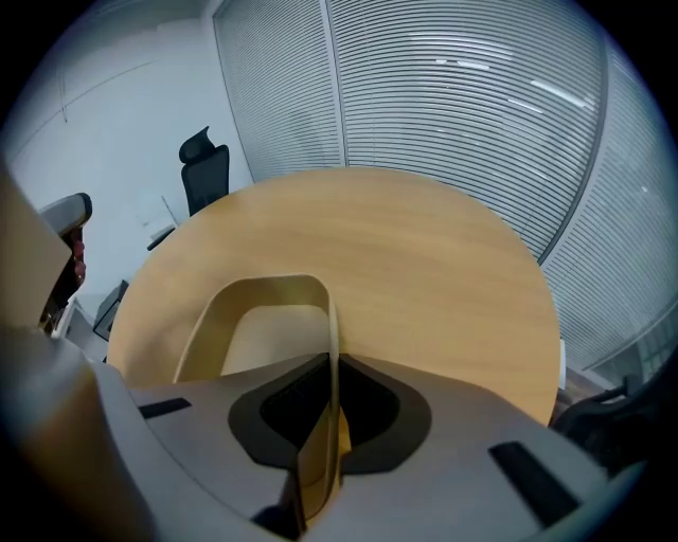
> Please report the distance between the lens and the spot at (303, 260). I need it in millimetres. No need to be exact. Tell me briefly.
Its depth is about 217 mm.
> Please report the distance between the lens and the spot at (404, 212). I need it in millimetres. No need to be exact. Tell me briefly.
Its depth is about 291 mm.
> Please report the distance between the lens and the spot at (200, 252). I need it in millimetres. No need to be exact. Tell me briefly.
Its depth is about 272 mm.
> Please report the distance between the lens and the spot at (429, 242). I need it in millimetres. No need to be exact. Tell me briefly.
Its depth is about 218 mm.
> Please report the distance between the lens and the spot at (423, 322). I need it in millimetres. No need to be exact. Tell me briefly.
Its depth is about 138 mm.
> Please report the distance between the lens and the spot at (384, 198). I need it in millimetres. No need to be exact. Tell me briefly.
Its depth is about 343 mm.
